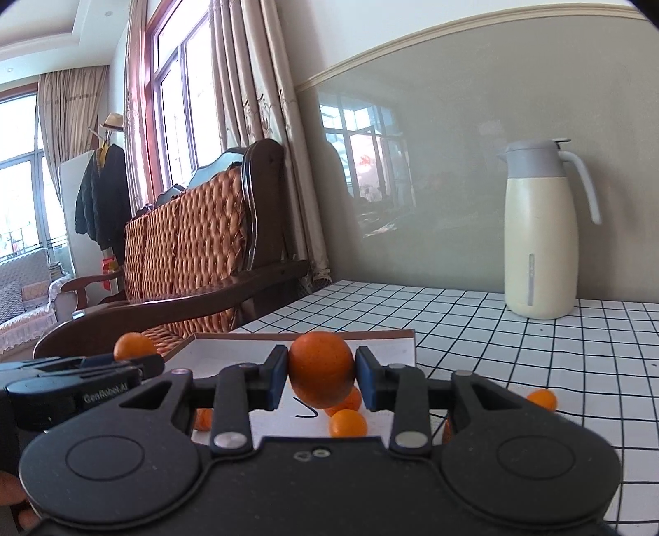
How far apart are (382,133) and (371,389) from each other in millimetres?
663

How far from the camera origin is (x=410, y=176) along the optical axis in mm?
621

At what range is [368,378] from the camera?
10.2 cm

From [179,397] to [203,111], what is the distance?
5.215ft

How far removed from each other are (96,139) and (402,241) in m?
3.634

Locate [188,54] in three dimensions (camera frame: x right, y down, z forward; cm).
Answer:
(-76.7, -128.4, 126.3)

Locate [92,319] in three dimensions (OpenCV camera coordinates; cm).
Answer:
(-38.9, 6.4, 40.6)

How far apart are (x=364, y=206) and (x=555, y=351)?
21.20 inches

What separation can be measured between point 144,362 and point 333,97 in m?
0.734

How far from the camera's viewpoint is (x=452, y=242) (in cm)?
59.9

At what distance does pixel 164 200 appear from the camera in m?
1.272

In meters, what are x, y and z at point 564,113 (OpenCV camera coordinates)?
(0.427, -0.298, 0.359)

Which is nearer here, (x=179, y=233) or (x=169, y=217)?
(x=179, y=233)

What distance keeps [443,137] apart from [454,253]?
0.795 feet

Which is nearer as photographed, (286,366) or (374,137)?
(286,366)

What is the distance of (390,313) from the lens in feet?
1.749

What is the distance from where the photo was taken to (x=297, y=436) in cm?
27.3

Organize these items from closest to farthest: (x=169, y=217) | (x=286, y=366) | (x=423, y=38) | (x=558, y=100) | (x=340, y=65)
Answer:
1. (x=286, y=366)
2. (x=558, y=100)
3. (x=423, y=38)
4. (x=340, y=65)
5. (x=169, y=217)

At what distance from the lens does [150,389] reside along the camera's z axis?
0.075m

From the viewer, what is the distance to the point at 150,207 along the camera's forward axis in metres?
1.488

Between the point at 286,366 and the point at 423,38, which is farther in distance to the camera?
the point at 423,38

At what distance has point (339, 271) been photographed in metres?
0.836

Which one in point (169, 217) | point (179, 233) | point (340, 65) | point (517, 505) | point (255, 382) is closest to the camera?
point (517, 505)
